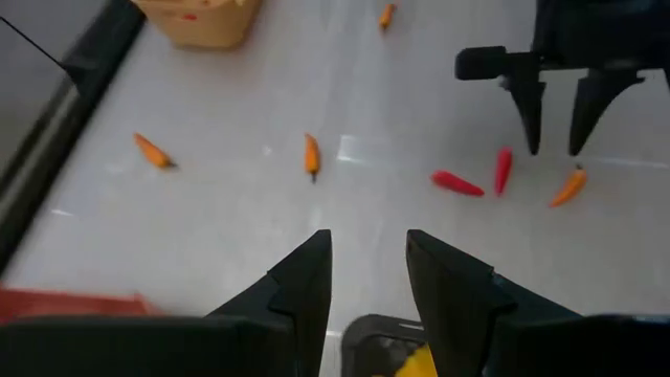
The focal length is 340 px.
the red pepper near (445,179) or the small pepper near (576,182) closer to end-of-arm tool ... red pepper
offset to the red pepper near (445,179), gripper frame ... 10.5 cm right; 5.7 cm down; 25.3 cm forward
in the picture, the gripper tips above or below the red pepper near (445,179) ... below
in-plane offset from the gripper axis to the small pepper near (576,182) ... 24.2 cm right; 5.7 cm down
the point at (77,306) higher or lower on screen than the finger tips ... lower
